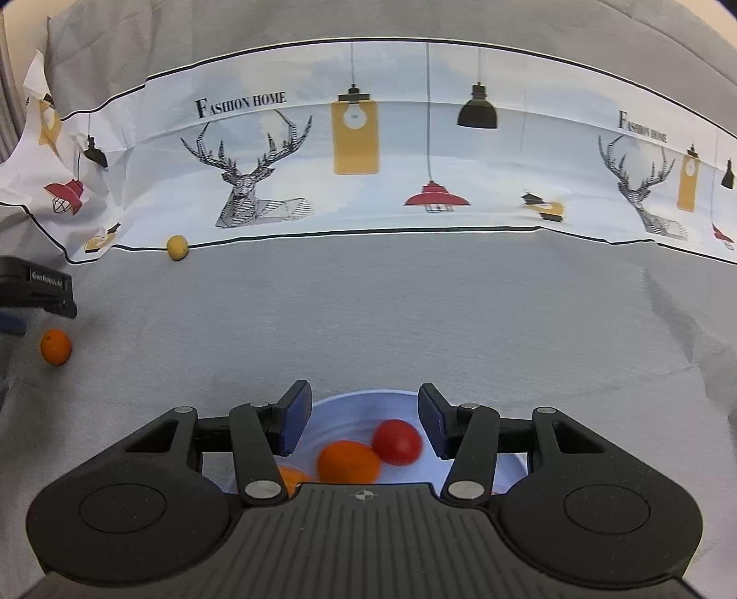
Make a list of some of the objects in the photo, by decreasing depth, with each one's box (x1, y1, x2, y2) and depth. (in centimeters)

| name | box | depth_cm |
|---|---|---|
| small yellow fruit | [166, 235, 189, 261] | 34.1 |
| light blue plate | [276, 390, 527, 493] | 22.3 |
| red ball | [371, 419, 423, 466] | 20.1 |
| orange fruit | [317, 440, 381, 484] | 18.9 |

